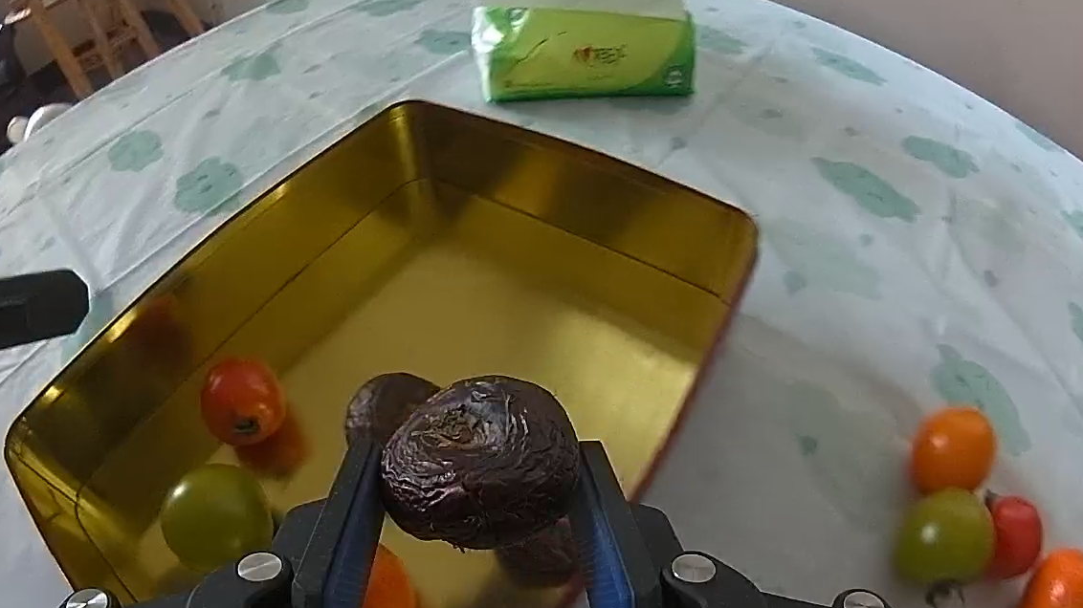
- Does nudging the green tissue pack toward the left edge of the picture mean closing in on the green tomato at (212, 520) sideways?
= yes
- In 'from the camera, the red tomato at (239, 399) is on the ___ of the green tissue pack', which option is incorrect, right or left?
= right
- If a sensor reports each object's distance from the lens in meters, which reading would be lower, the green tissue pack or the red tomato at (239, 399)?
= the red tomato
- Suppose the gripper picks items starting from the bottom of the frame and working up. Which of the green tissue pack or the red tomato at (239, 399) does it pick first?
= the red tomato
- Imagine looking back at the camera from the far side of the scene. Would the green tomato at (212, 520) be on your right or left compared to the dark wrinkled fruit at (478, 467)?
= right
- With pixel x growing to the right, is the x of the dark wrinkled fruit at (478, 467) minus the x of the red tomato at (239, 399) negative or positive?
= positive
